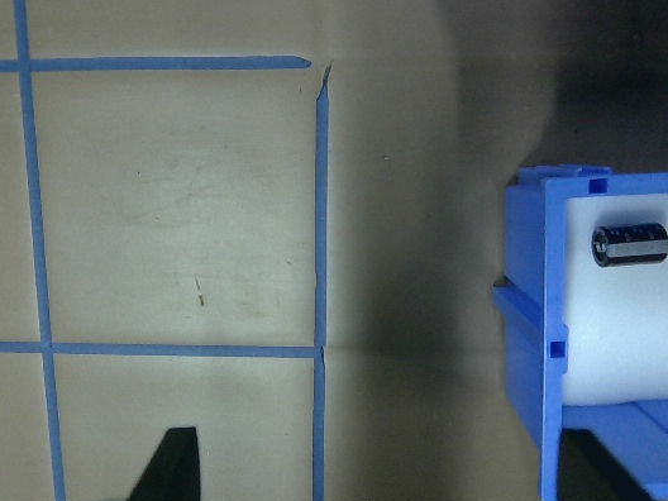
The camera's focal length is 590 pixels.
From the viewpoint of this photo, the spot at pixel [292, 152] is 47.0 cm away.
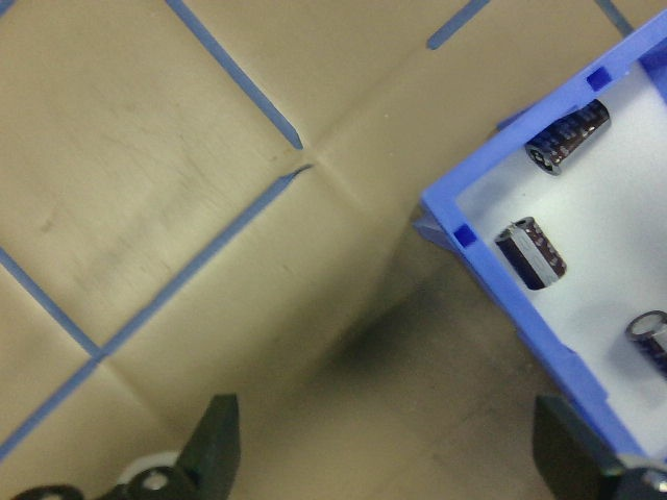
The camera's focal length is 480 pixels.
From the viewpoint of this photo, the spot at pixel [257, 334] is 39.0 cm away.
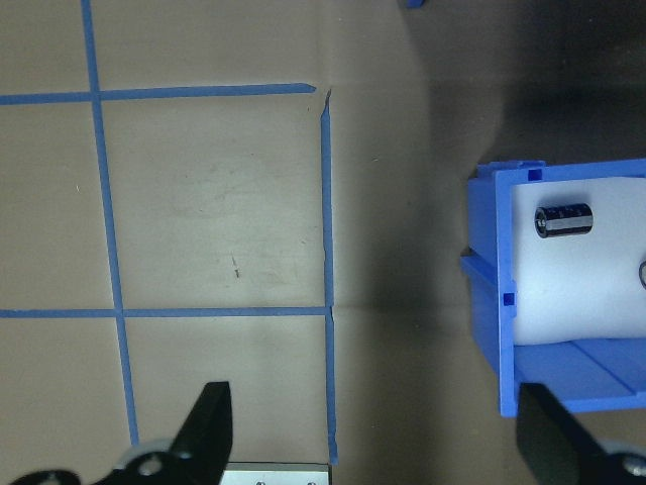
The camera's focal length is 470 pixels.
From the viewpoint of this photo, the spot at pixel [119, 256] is 52.1 cm away.
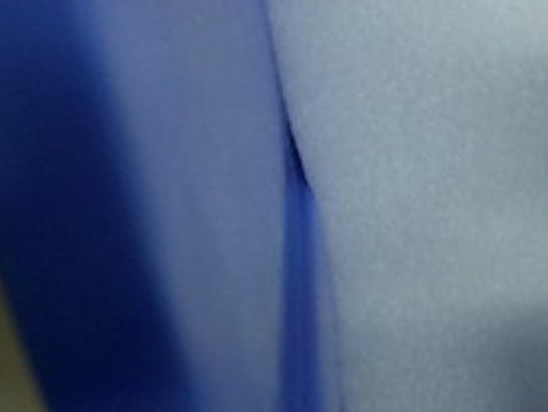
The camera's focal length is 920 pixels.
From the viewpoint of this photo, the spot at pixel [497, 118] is 17.3 cm away.
